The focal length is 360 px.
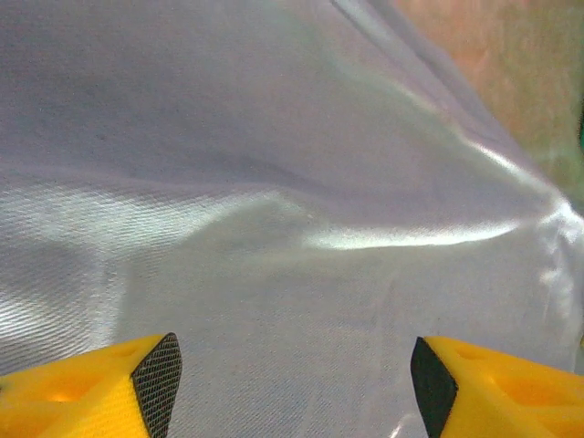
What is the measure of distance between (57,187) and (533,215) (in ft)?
1.31

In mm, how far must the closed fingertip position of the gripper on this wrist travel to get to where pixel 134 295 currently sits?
76

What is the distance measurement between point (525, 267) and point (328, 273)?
26.2 cm

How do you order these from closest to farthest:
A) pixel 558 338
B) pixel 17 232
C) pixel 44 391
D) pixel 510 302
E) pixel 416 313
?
pixel 44 391 < pixel 17 232 < pixel 416 313 < pixel 510 302 < pixel 558 338

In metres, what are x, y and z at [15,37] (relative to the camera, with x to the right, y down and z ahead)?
(-0.088, -0.058, 0.114)

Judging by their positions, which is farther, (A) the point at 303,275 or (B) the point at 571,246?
(B) the point at 571,246

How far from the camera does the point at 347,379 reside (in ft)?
0.69

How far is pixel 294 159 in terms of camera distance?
0.592 feet

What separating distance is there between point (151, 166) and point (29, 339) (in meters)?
0.07

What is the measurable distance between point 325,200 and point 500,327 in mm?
244

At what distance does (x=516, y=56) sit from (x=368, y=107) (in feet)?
0.68

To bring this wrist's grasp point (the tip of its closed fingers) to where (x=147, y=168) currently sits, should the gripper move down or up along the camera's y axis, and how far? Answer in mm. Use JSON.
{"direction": "up", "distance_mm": 49}

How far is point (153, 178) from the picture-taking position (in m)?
0.14

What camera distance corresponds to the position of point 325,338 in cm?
19.8

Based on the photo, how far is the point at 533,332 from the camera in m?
0.37

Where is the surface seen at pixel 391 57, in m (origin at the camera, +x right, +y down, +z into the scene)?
(0.062, -0.100, 0.220)

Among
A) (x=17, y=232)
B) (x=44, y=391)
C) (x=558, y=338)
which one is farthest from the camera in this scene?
(x=558, y=338)

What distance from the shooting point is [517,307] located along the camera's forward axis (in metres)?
0.35

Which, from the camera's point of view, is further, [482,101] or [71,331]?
[482,101]

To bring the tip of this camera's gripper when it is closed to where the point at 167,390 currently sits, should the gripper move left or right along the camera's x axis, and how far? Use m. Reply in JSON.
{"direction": "left", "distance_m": 0.033}

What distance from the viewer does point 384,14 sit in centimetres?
21.4

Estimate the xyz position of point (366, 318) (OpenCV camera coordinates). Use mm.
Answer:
(45, 61, 217)

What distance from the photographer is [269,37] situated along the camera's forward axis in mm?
168

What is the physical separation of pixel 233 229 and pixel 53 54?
0.300 feet

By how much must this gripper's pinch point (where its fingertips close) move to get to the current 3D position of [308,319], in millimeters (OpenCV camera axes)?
(8, 24, 96)

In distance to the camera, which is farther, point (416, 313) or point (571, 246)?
point (571, 246)

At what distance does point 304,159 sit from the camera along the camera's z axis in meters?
0.18
